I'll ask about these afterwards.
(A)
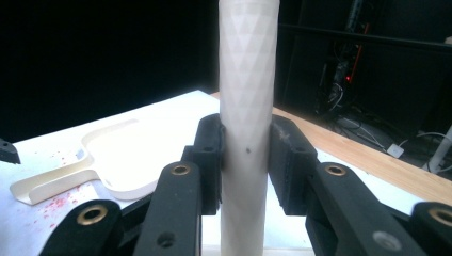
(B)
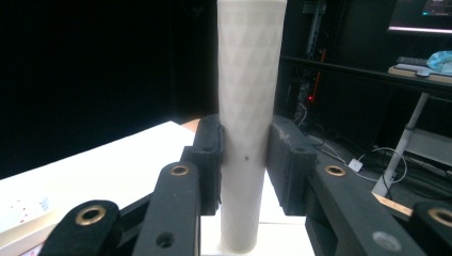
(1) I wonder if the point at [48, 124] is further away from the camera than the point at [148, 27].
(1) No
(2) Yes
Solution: 1
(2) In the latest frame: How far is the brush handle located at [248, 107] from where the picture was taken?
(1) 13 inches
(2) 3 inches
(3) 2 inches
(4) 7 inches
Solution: 2
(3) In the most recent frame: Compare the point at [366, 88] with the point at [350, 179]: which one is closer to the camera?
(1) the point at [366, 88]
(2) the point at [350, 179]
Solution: 2
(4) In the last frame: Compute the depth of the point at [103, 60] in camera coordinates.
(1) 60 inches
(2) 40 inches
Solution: 2
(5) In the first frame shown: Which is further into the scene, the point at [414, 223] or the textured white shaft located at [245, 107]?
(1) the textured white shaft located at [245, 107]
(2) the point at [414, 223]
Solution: 1
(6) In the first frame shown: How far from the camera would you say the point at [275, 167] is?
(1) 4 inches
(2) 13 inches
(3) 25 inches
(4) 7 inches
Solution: 1
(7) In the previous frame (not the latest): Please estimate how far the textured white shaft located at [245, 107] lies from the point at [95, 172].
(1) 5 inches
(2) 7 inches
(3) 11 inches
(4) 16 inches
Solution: 3
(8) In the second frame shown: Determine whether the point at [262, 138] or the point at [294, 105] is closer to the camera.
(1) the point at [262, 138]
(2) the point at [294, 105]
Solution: 1
